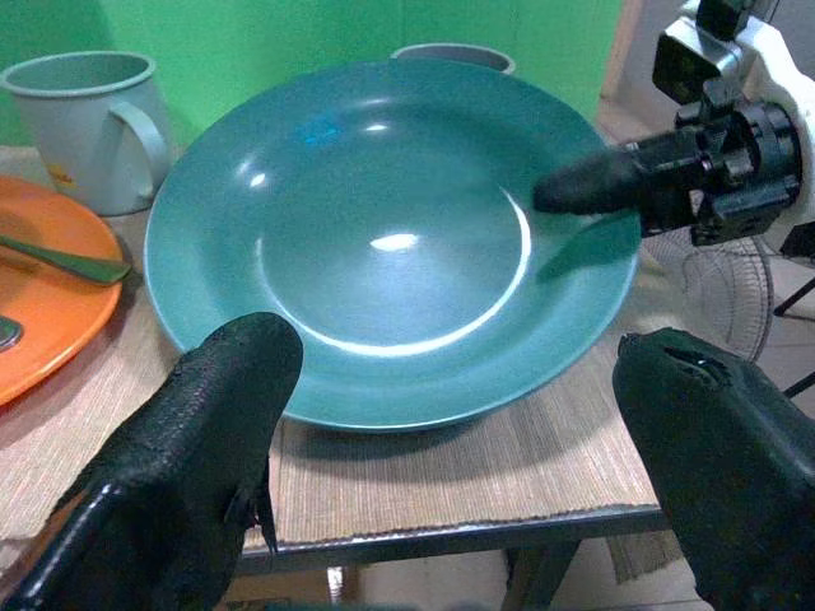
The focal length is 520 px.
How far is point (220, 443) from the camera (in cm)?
6.8
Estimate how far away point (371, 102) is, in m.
0.287
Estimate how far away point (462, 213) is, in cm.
26.8
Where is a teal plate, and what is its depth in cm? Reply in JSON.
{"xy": [352, 204], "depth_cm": 27.5}
